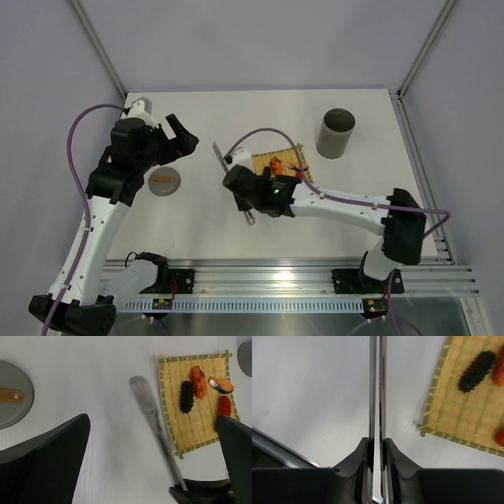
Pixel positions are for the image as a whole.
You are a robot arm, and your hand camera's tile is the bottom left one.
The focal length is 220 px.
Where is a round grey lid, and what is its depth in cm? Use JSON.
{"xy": [2, 375], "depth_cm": 33.0}
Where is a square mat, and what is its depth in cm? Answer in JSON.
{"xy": [201, 423], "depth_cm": 51.3}
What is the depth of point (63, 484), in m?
0.11
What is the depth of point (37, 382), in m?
0.37
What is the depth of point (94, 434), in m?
0.40
